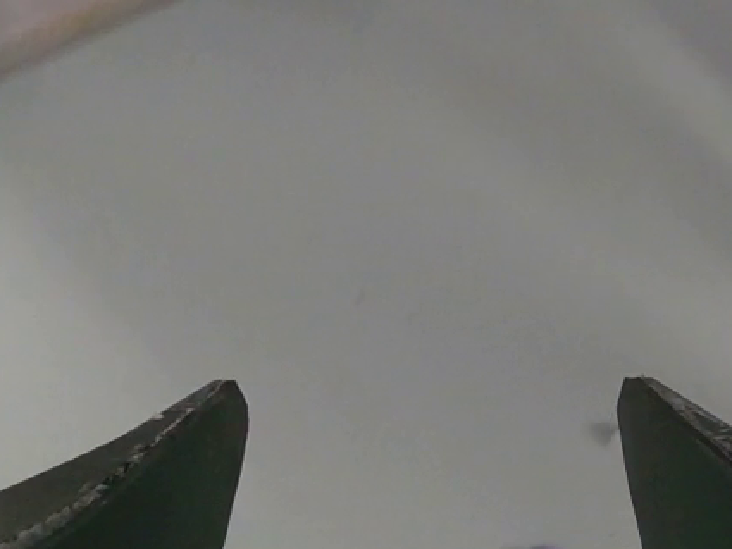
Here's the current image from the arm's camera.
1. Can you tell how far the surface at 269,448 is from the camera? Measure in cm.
42.9 centimeters
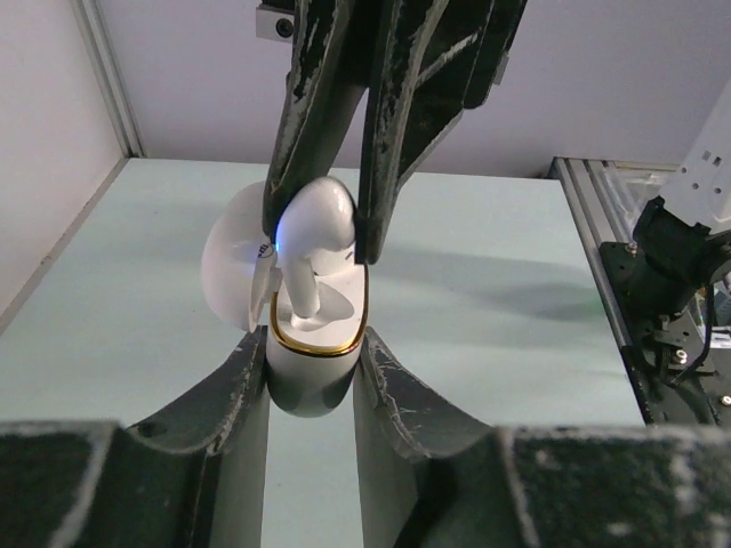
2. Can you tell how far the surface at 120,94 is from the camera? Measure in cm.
77.0 centimeters
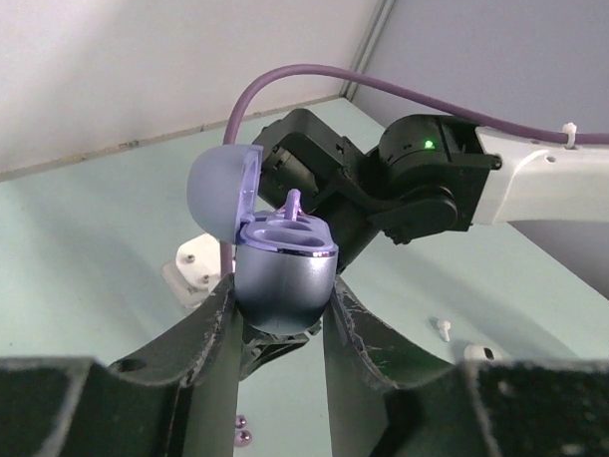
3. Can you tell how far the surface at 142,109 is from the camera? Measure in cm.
65.2 centimeters
